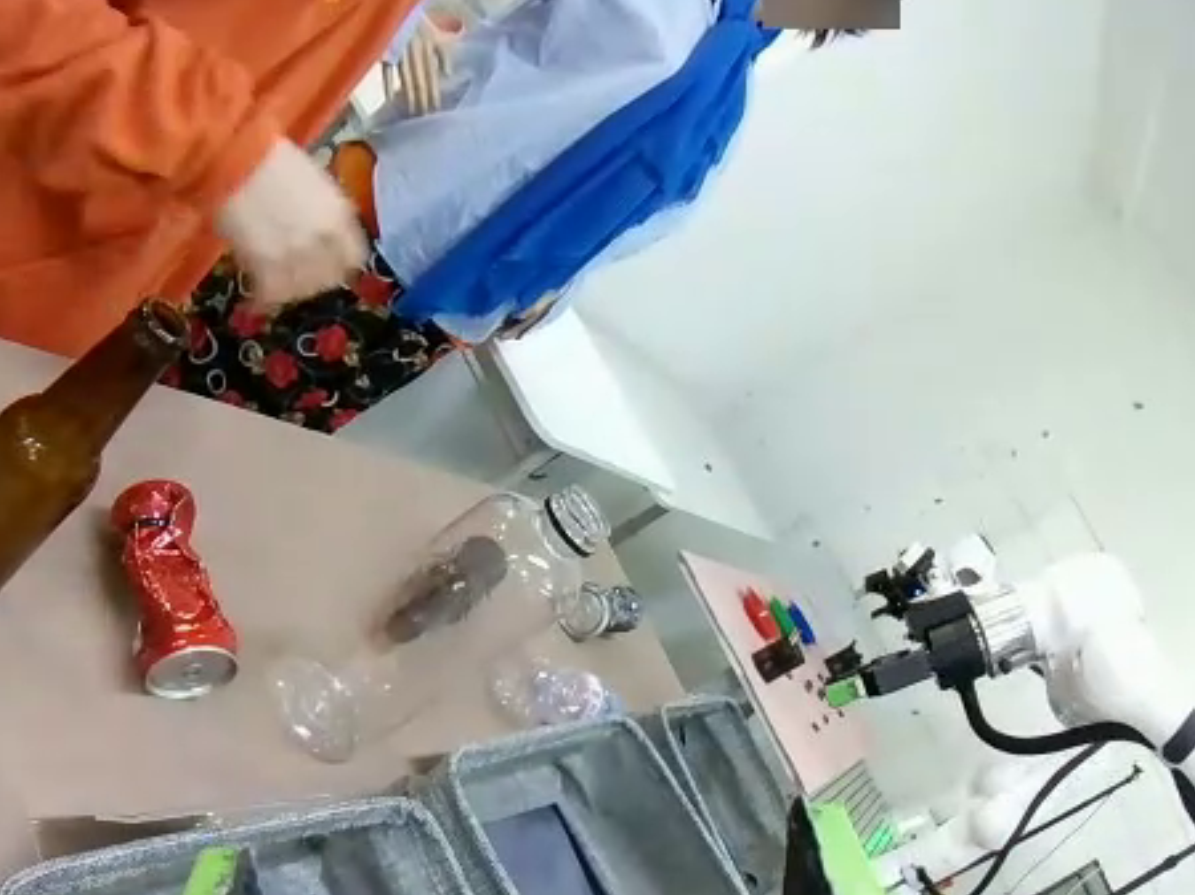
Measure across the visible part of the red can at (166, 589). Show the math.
True size ≈ 4.6 cm
Endpoints: (130, 596), (211, 581)
Size in the image = √((211 - 130)² + (596 - 581)²) = 82 px
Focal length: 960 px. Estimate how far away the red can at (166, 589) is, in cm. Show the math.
Distance = focal length × true size / size in the image = 960 × 4.6 / 82 = 53.9 cm
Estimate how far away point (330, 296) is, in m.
1.242
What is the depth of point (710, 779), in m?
1.092
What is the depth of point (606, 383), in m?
1.893
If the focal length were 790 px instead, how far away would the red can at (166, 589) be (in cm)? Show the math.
Distance = focal length × true size / size in the image = 790 × 4.6 / 82 = 44.3 cm
